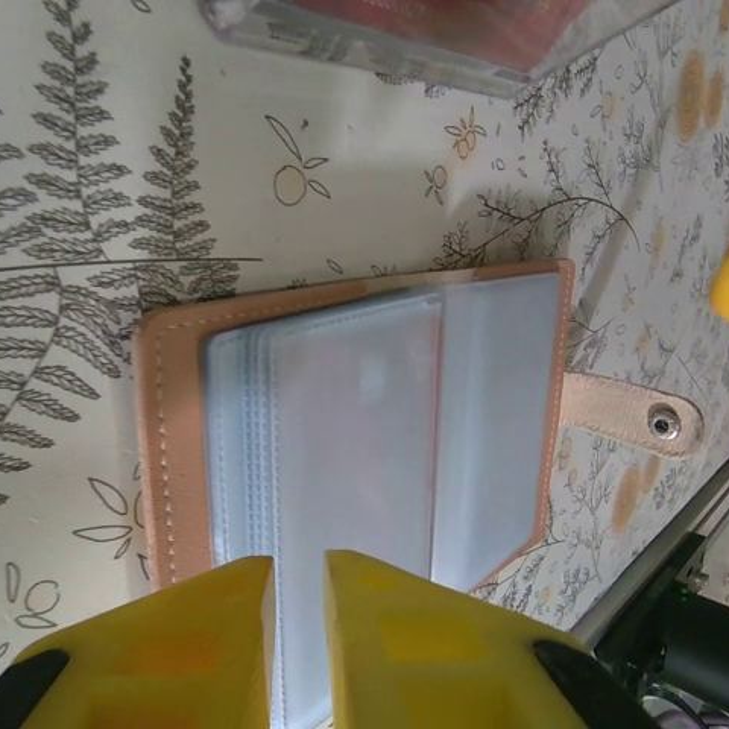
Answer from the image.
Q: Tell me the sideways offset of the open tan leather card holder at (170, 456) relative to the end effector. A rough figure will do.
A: left: 1 in
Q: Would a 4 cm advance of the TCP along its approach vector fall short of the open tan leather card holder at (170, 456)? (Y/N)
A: N
